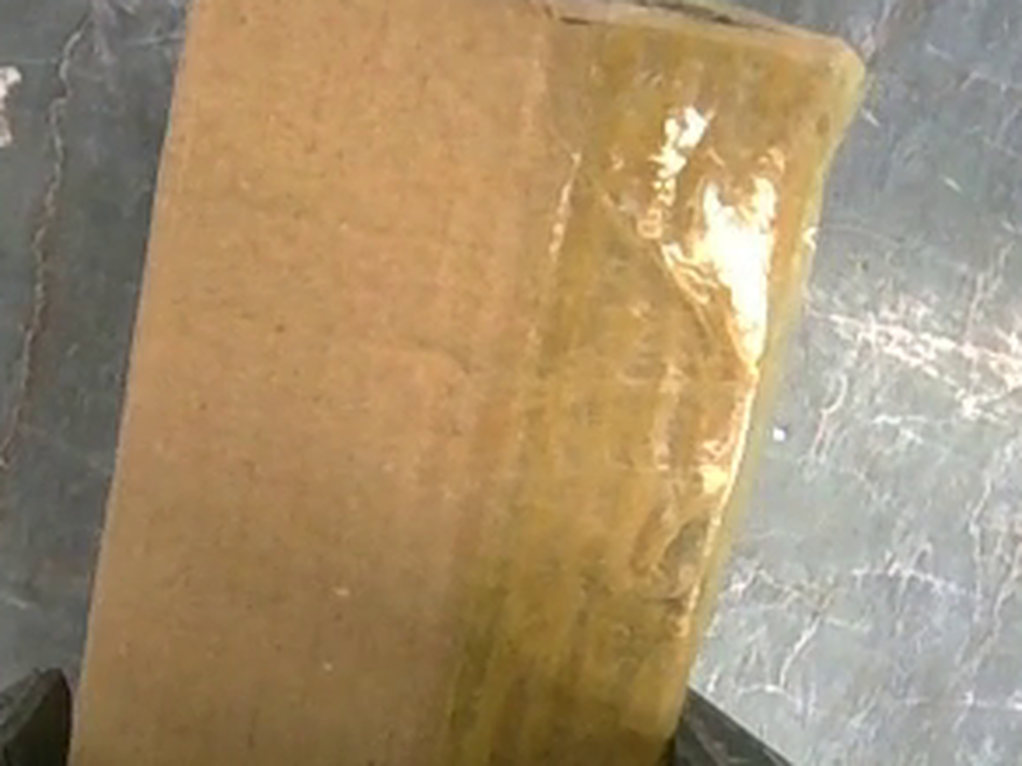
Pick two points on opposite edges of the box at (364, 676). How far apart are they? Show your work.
True span ~ 5.2 cm
Opposite edges: (91, 621), (667, 739)
Apparent span = sqrt((667 - 91)**2 + (739 - 621)**2) = 588 px
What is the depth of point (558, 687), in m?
0.119
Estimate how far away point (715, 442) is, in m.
0.115
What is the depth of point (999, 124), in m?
0.203
